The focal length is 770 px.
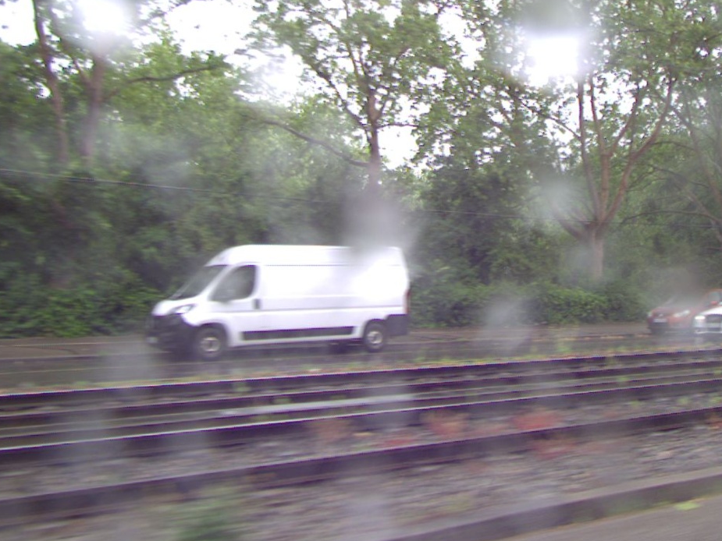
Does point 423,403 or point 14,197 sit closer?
point 423,403

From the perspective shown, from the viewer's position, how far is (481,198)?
30639 millimetres

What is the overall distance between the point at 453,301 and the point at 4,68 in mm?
15331

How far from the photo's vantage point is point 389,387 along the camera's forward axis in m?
9.40

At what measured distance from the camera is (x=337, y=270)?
58.8 ft

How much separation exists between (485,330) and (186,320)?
1006 cm

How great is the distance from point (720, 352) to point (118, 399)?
31.9 ft

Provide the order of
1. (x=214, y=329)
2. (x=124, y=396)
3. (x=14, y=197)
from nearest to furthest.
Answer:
(x=124, y=396) < (x=214, y=329) < (x=14, y=197)

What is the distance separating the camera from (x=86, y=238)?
987 inches

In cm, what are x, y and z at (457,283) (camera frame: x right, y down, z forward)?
(347, 45, 2721)

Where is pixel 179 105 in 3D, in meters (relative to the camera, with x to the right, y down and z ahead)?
(-11.45, -10.08, 49.58)

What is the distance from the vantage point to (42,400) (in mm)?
8853

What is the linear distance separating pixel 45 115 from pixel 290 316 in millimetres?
8531

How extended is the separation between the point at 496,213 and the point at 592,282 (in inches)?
191

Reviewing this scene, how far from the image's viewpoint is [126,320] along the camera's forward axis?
21355 millimetres

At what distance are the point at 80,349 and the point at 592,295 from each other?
2015 centimetres

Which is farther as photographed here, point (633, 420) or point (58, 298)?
point (58, 298)

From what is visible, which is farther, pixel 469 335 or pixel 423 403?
pixel 469 335

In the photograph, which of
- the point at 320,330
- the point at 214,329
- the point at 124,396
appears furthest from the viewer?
the point at 320,330

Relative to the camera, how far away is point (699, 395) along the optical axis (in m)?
9.36

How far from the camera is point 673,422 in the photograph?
24.7ft

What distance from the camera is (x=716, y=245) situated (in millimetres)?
35539

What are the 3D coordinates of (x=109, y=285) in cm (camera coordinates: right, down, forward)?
(-668, 39, 2092)
